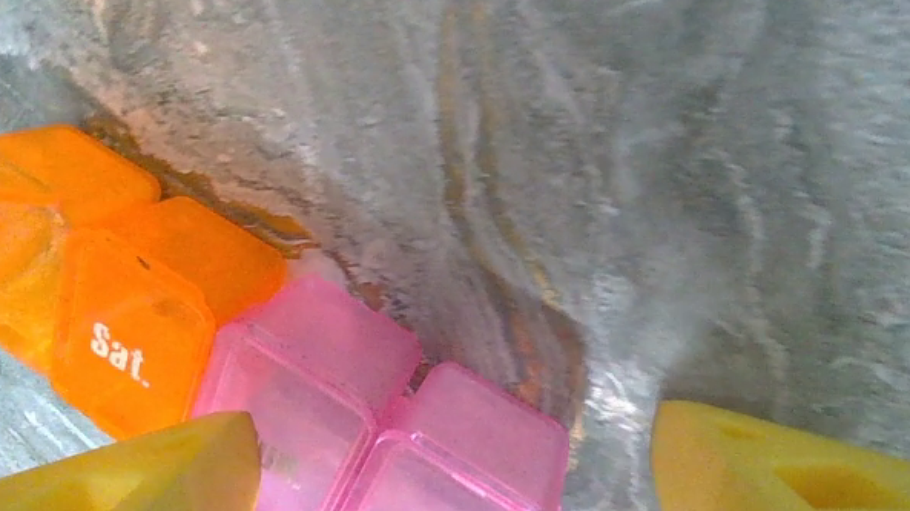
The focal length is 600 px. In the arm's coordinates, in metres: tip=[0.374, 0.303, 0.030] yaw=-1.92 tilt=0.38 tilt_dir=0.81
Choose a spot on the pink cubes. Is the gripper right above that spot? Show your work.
Pink cubes: pixel (401, 453)
Going straight down, the gripper lands at: (455, 434)
Offset right in the image ~ -0.005 m
Offset up in the image ~ 0.004 m
Image right, in the arm's axes = (cos(yaw), sin(yaw)) = (cos(-1.92), sin(-1.92)) = (-0.342, -0.940)
Image up, in the arm's axes = (-sin(yaw), cos(yaw)) = (0.940, -0.342)
Move = offset right * image right + offset up * image up = -0.005 * (-0.342, -0.940) + 0.004 * (0.940, -0.342) = (0.005, 0.003) m
Goal = tip + move = (0.374, 0.303) + (0.005, 0.003) = (0.379, 0.306) m
Length of the move = sqrt(0.005**2 + 0.003**2) = 0.006 m
Lined up (within 0.02 m)? 0.006 < 0.02, so yes
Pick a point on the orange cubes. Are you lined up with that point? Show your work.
Orange cubes: pixel (109, 300)
Going straight down, the gripper lands at: (455, 434)
Offset right in the image ~ -0.052 m
Offset up in the image ~ 0.021 m
Image right, in the arm's axes = (cos(yaw), sin(yaw)) = (cos(-1.92), sin(-1.92)) = (-0.342, -0.940)
Image up, in the arm's axes = (-sin(yaw), cos(yaw)) = (0.940, -0.342)
Move = offset right * image right + offset up * image up = -0.052 * (-0.342, -0.940) + 0.021 * (0.940, -0.342) = (0.038, 0.042) m
Goal = tip + move = (0.374, 0.303) + (0.038, 0.042) = (0.412, 0.345) m
Length of the move = sqrt(0.038**2 + 0.042**2) = 0.057 m
Lined up (within 0.02 m)? 0.057 >= 0.02, so no
